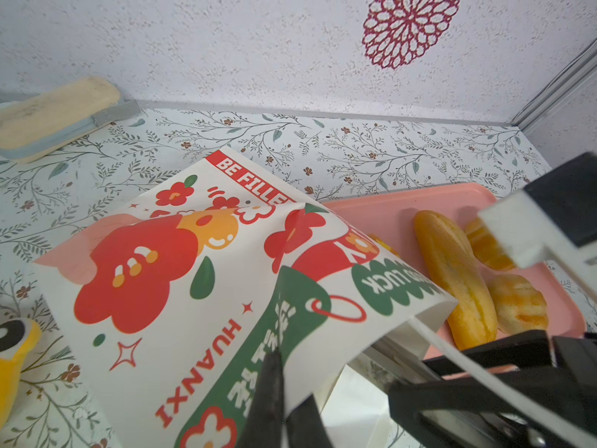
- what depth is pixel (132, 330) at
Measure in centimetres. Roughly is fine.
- About 12 centimetres.
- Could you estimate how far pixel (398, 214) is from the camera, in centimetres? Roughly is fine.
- Approximately 44 centimetres.
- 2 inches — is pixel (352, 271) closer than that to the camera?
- No
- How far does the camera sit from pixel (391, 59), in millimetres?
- It's roughly 515 millimetres from the lens.
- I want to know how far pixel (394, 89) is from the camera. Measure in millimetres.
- Maybe 572 millimetres.
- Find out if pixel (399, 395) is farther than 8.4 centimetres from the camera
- Yes
